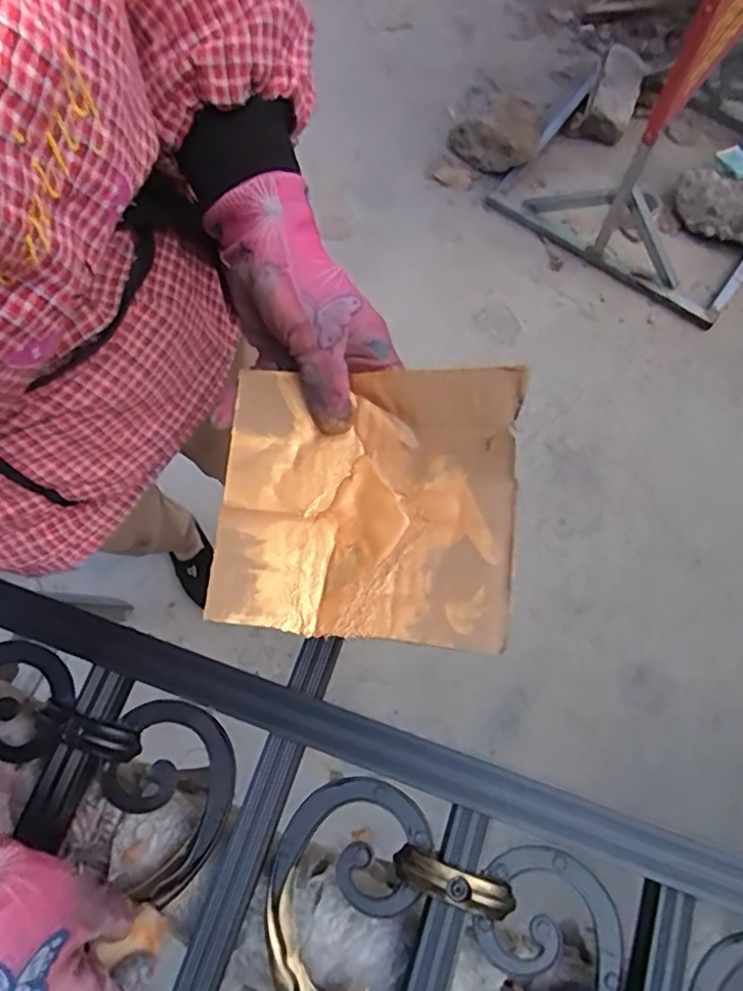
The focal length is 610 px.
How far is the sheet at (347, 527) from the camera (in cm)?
31.7
